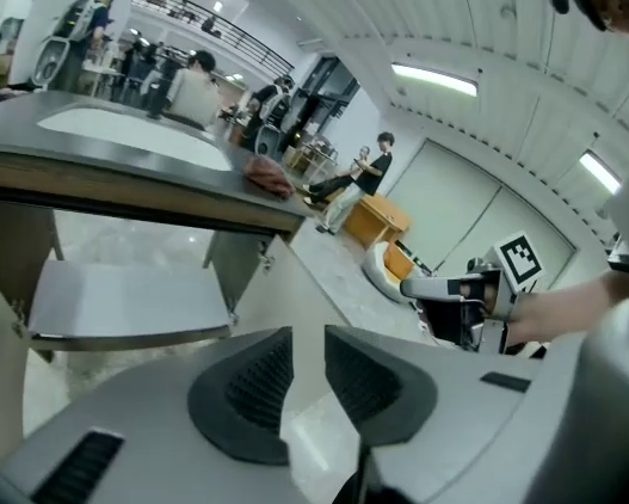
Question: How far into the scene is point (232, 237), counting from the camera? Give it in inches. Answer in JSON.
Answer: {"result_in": 26.5}

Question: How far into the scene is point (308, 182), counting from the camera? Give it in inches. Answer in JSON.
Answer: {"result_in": 160.7}

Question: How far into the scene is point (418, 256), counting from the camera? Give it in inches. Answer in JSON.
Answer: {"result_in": 130.0}

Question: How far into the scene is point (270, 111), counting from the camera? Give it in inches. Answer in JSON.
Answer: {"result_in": 71.1}

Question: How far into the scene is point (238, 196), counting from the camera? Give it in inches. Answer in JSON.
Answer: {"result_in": 11.8}

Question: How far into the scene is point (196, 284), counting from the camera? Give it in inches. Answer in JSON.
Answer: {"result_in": 27.0}

